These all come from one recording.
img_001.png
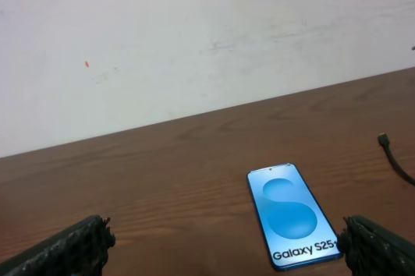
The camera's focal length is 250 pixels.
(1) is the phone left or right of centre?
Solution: right
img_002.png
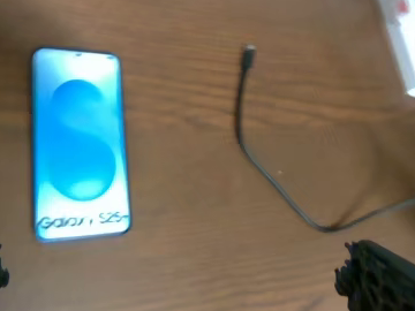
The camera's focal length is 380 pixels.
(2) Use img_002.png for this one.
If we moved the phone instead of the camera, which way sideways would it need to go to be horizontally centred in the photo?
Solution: right
